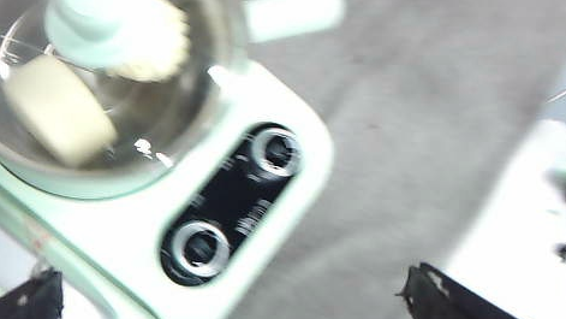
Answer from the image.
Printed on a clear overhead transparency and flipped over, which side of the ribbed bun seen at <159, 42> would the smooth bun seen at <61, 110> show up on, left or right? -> right
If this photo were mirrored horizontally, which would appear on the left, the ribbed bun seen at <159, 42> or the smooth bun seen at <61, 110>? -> the ribbed bun
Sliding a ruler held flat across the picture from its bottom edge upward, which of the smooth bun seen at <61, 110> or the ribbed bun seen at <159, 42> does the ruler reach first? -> the smooth bun
